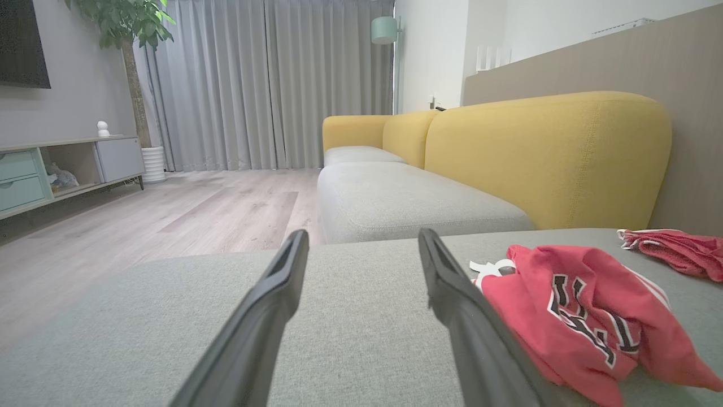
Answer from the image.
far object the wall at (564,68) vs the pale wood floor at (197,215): the pale wood floor
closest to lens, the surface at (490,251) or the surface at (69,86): the surface at (490,251)
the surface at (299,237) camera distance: 9.8 centimeters
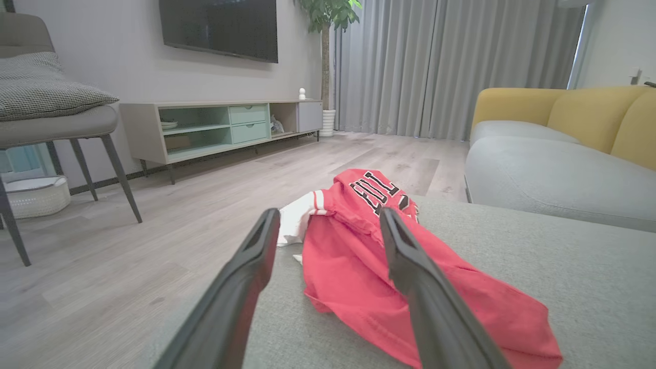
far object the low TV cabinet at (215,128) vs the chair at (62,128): the low TV cabinet
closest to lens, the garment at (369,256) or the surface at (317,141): the garment at (369,256)
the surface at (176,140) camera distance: 184.1 centimeters
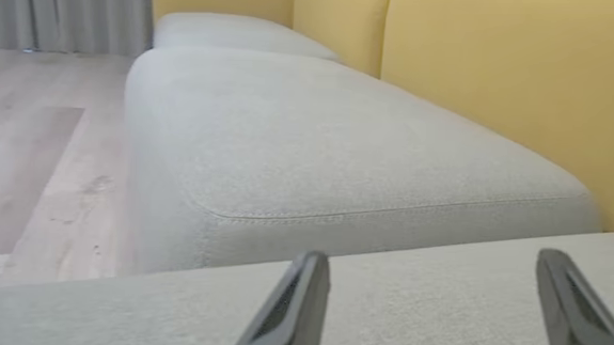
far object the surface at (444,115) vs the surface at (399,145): the surface at (444,115)
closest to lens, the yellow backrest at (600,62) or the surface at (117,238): the yellow backrest at (600,62)
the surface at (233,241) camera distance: 51.0 centimeters
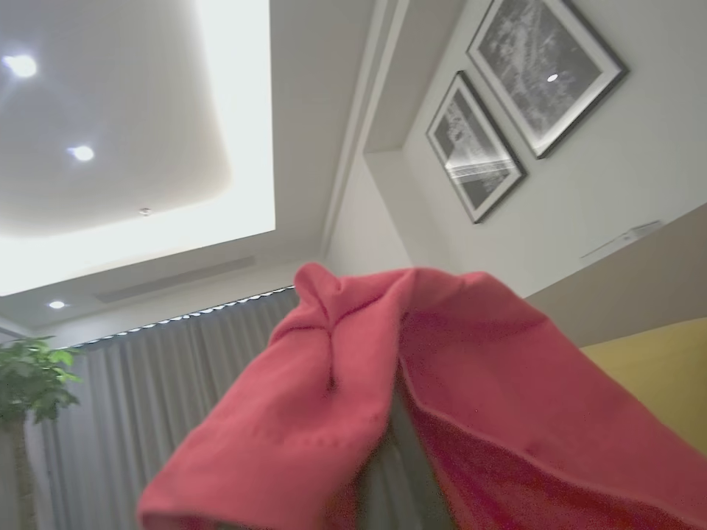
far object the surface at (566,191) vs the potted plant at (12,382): the potted plant at (12,382)
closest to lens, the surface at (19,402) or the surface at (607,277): the surface at (607,277)
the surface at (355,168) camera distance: 258.2 centimeters
